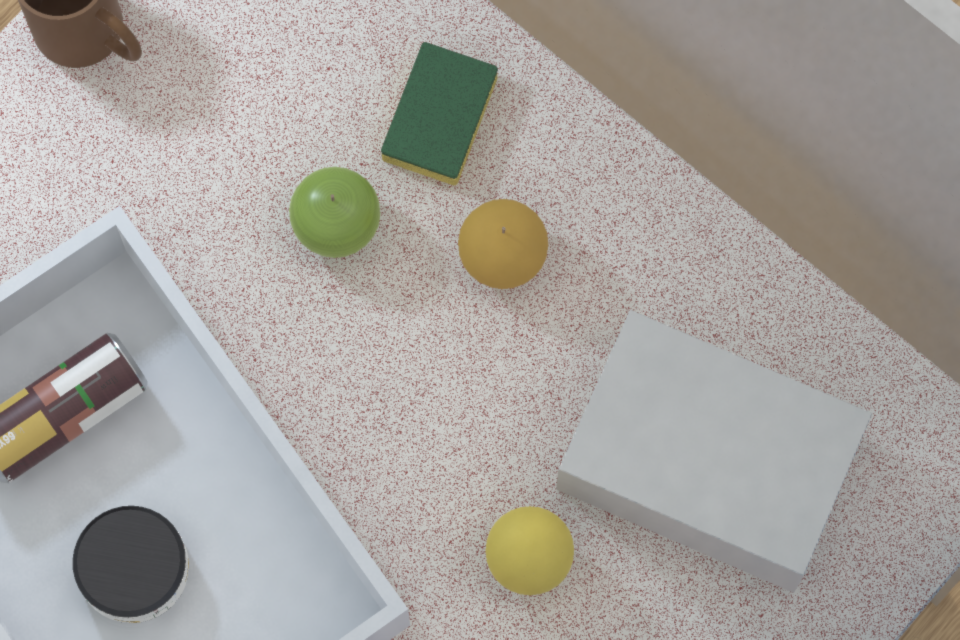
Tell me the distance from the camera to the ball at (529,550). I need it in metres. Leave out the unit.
2.24
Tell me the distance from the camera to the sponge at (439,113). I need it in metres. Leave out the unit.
2.37
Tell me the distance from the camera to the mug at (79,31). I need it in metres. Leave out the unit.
2.33
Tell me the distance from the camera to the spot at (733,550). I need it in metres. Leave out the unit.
2.25
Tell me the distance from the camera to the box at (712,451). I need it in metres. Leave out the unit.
2.25
